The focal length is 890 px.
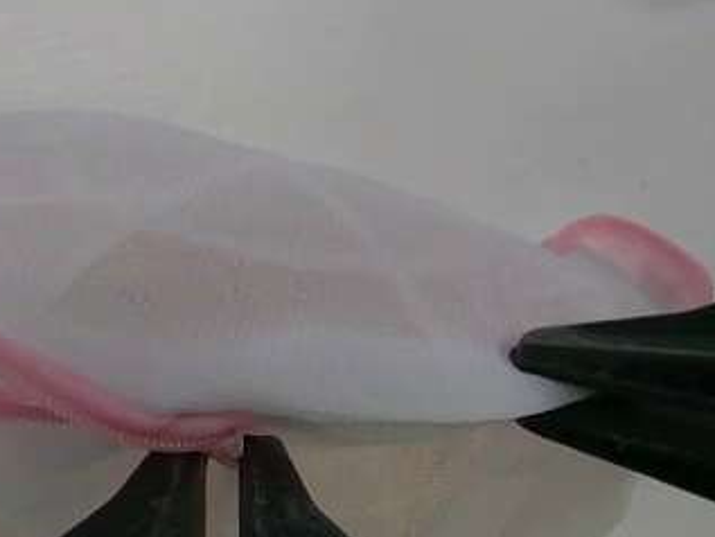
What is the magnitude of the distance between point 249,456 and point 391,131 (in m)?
0.243

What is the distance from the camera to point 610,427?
0.456 feet

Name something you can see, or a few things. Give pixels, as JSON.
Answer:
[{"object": "tan-peach bra", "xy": [506, 502]}]

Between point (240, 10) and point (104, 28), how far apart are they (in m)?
0.054

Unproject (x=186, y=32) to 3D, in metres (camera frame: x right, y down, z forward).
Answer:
(-0.059, -0.080, 0.305)

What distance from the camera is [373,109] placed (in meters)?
0.349

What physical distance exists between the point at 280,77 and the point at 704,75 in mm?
261

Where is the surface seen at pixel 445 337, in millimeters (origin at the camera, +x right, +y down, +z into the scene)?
(15, 12, 153)

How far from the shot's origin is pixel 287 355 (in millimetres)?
142

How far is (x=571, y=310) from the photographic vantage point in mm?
169

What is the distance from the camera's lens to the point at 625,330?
15.0cm

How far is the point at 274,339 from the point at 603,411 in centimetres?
5.3

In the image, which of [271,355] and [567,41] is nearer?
[271,355]

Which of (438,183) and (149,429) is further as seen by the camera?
(438,183)

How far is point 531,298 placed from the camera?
16.8 centimetres

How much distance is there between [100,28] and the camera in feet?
0.940

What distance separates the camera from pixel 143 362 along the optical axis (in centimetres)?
14.0

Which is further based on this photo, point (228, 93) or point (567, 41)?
point (567, 41)
